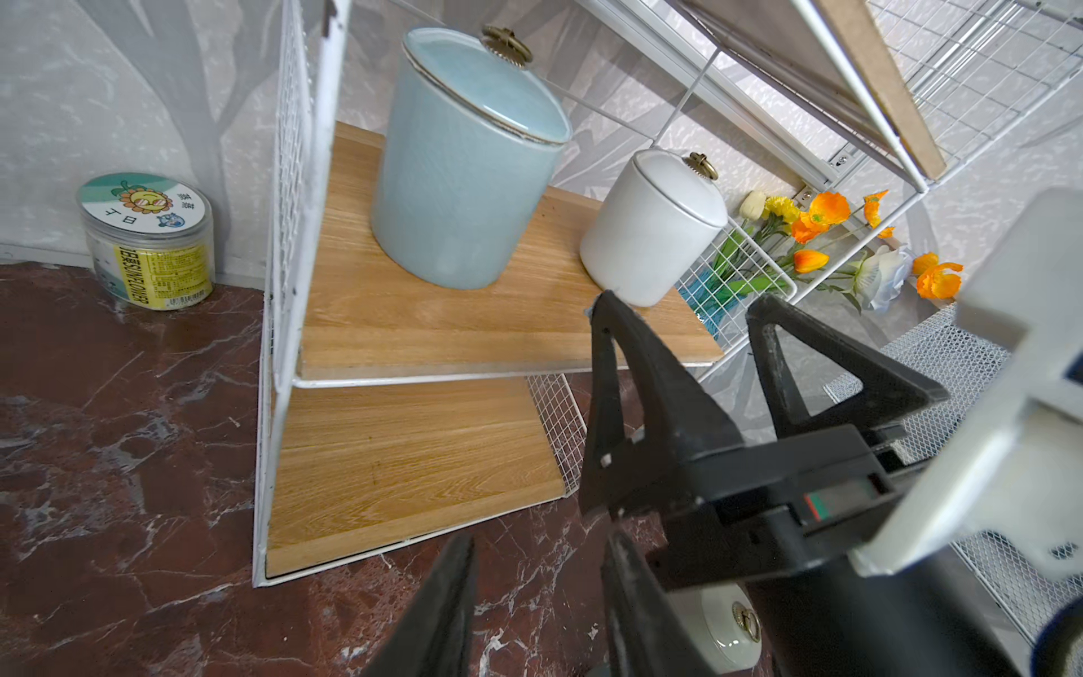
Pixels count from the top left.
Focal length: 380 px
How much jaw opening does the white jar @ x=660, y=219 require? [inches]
2.8in wide.
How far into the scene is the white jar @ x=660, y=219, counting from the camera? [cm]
I'd say 23.3cm.
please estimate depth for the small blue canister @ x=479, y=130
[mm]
The camera is 148mm from the small blue canister @ x=479, y=130.
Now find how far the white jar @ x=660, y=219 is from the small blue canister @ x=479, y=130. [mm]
Around 130mm, point to point.
